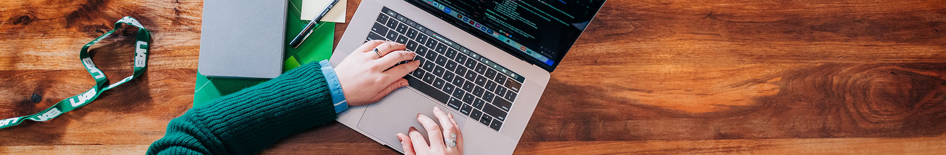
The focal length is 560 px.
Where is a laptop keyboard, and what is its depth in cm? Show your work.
Location: (452, 70)
Endpoints: (377, 19), (509, 108)
Size in pixels = √((509 - 377)² + (108 - 19)²) = 159 px
Actual size ≈ 27.5 cm
Depth = focal length · actual size / size in pixels = 560 · 27.5 / 159 = 96.9 cm
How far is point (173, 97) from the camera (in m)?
0.992
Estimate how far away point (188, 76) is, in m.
0.994
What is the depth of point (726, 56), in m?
1.013
